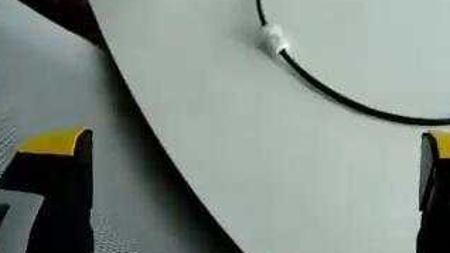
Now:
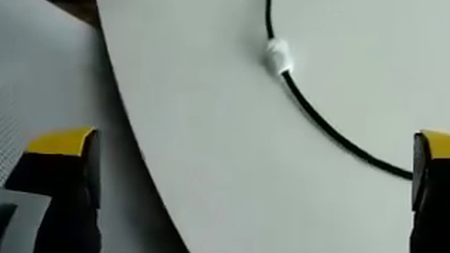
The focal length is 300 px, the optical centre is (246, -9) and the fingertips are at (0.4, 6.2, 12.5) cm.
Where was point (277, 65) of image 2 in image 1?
[274, 46]
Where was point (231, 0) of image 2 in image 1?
out of view
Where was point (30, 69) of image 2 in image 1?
[42, 82]
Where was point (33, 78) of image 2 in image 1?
[45, 89]
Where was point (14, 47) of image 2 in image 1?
[25, 63]
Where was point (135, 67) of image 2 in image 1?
[142, 71]
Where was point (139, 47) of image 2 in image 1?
[143, 50]
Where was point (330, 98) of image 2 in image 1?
[328, 69]
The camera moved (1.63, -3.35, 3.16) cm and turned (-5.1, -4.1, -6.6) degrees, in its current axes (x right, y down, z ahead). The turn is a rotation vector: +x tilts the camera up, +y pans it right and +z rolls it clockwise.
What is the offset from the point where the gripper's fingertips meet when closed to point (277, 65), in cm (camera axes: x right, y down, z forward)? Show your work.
In image 1: (274, 46)
Lens distortion: small
With the camera's turn undone = (274, 46) rotated by (5.1, 4.1, 6.6) degrees = (290, 23)
Shift in y = 23 − 65 = -42 px
Pixels from centre = 23 − (-9) = 32 px
Depth = (focal length × move down − pixels from centre × move ahead) ÷ shift = (300 × (-3.35) − 32 × 3.16) ÷ (-42) = (-1005 − 101.12) ÷ (-42) = -1106.12 ÷ (-42) = 26.3 cm
Right of the camera ≈ 2.8 cm
Down from the camera ≈ 6.6 cm
From the fingertips = (right, down, depth) − fingertips = (2.8, 6.6, 26.3) − (0.4, 6.2, 12.5) = (2.4, 0.4, 13.8) cm
Is that point where the fingertips would close? no
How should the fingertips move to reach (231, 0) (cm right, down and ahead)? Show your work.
In image 1: out of view, so can't triangulate
Depth ≈ 33.5 cm
Right of the camera = (x − centre x) × depth ÷ focal length = (231 − 246) × 33.5 ÷ 300 = -1.7 cm
Down from the camera = (y − centre y) × depth ÷ focal length = (0 − (-9)) × 33.5 ÷ 300 = 1.0 cm
From the fingertips = (right, down, depth) − fingertips = (-1.7, 1.0, 33.5) − (0.4, 6.2, 12.5) = (-2.1, -5.2, 21.0) cm
Is that point where the fingertips would close? no
